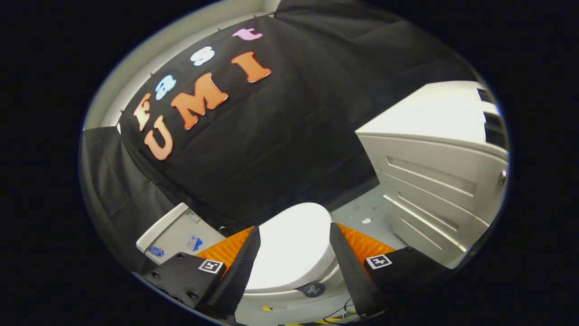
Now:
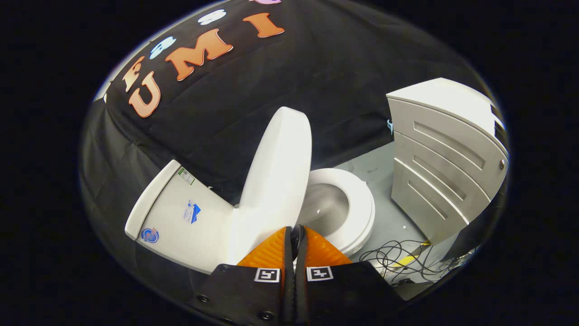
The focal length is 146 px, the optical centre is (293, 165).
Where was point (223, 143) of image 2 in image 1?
[232, 189]
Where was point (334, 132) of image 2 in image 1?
[336, 172]
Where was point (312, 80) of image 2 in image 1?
[306, 124]
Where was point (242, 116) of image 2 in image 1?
[246, 164]
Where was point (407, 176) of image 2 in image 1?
[399, 211]
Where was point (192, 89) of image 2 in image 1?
[199, 139]
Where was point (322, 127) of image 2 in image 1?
[323, 169]
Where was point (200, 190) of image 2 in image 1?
[204, 228]
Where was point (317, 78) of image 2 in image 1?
[310, 121]
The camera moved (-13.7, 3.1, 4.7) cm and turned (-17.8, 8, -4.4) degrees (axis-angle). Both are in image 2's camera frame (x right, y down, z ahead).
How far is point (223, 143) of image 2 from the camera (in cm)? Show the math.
Match in image 1: (232, 189)
Lens distortion: too large to triangulate
Depth ≈ 100.3 cm
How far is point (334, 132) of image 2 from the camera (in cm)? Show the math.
Match in image 1: (336, 172)
Lens distortion: too large to triangulate
Depth ≈ 115.1 cm
